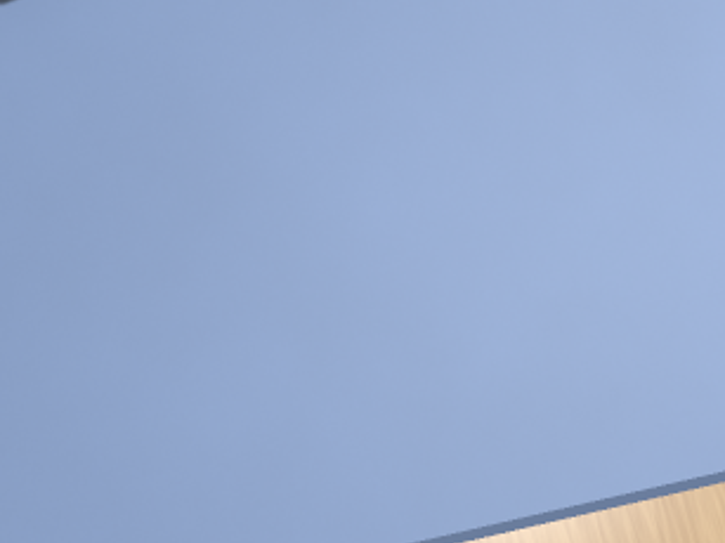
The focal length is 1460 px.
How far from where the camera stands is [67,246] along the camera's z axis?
0.267m

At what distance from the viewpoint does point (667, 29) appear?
0.996 ft

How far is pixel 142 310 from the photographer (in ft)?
0.878

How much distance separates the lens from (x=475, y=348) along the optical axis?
11.01 inches

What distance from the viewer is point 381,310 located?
10.93 inches

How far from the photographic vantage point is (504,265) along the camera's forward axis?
285 mm

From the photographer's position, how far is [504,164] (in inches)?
11.40

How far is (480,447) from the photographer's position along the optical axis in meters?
0.275
